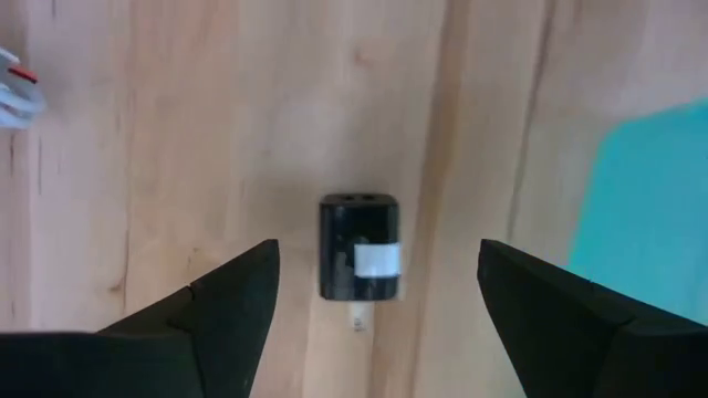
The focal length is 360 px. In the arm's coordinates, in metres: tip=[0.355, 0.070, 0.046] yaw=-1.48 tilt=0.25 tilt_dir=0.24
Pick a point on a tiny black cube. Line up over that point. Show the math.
Tiny black cube: pixel (357, 249)
Where the gripper would land: (383, 239)
Offset right in the image ≈ -0.009 m
Offset up in the image ≈ -0.004 m
Image right, in the arm's axes = (cos(yaw), sin(yaw)) = (cos(-1.48), sin(-1.48)) = (0.091, -0.996)
Image up, in the arm's axes = (-sin(yaw), cos(yaw)) = (0.996, 0.091)
Move = offset right · image right + offset up · image up = -0.009 · (0.091, -0.996) + (-0.004) · (0.996, 0.091) = (-0.005, 0.009) m
Goal = tip + move = (0.355, 0.070) + (-0.005, 0.009) = (0.350, 0.079) m
Distance to move = √((-0.005)² + 0.009²) = 0.010 m
Lined up before the move (within 0.02 m)? 0.010 < 0.02, so yes
